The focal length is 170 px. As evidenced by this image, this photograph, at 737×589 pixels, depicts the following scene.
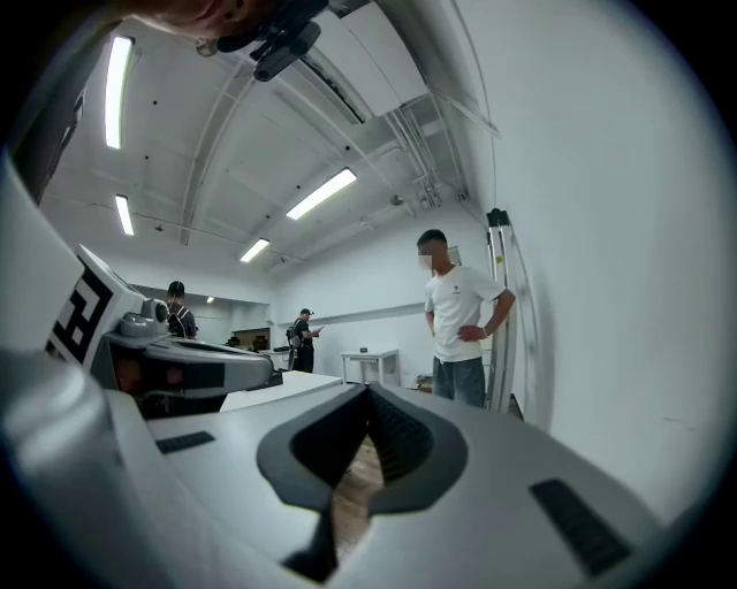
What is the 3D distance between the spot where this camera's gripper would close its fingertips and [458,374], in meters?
1.094

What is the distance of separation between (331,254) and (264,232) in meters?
1.582

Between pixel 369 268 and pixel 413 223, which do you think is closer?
pixel 413 223

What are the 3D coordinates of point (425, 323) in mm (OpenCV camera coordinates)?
(888, 412, 2701)

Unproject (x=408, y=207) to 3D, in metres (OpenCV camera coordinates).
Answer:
(0.626, -1.490, 2.634)

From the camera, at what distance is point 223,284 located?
391.2 centimetres

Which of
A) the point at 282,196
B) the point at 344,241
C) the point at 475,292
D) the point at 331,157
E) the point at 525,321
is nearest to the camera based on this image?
the point at 475,292

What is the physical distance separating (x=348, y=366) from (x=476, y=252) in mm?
3084

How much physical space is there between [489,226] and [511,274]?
1.414ft

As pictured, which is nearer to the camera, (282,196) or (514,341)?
(514,341)

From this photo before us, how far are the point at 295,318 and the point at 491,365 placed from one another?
14.380 feet

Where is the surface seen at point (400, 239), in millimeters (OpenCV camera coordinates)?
(537, -1043, 2991)

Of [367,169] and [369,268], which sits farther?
[369,268]

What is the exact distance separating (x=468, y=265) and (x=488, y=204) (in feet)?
3.113

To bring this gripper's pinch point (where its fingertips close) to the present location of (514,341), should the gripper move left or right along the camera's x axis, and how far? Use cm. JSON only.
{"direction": "right", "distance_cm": 101.5}

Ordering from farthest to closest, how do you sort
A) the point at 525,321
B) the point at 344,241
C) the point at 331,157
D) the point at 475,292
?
the point at 344,241 > the point at 331,157 > the point at 525,321 > the point at 475,292

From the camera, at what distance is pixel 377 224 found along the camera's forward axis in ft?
10.710

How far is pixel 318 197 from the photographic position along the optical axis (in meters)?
2.075

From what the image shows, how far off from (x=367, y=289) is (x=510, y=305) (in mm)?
2592

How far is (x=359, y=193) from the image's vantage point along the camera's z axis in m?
2.668

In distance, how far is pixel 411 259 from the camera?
2848mm

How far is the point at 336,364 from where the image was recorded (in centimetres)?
361.0

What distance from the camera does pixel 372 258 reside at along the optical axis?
3.283 metres

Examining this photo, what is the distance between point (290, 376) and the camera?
1255 mm

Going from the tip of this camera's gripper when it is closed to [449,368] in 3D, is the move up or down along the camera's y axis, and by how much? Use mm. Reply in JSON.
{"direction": "down", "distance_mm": 410}

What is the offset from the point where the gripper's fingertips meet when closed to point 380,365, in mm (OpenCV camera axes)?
(159, 915, 2305)

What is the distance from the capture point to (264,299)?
4.863 metres
